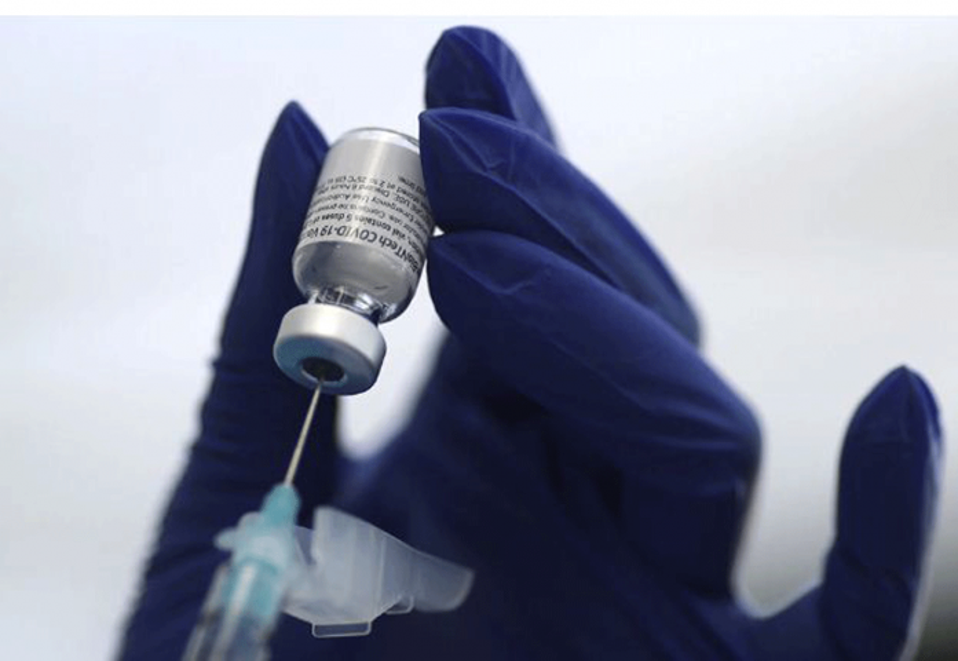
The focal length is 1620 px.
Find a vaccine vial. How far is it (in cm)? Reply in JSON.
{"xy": [355, 260], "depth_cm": 20.2}
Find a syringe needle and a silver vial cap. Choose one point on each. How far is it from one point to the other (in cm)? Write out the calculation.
Syringe needle: pixel (303, 435), depth: about 19.6 cm
Silver vial cap: pixel (329, 349), depth: about 19.7 cm
Difference in the image plane: about 1.1 cm
Depth difference = 19.7 - 19.6 = 0.1 cm
Straight-line distance = sqrt(difference in the image plane^2 + depth difference^2) = sqrt(1.1^2 + 0.1^2) = 1.1 cm
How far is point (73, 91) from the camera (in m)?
0.29
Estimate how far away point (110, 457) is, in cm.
26.5
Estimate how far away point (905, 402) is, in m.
0.21
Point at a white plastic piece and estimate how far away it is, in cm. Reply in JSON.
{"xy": [366, 577], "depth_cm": 19.6}
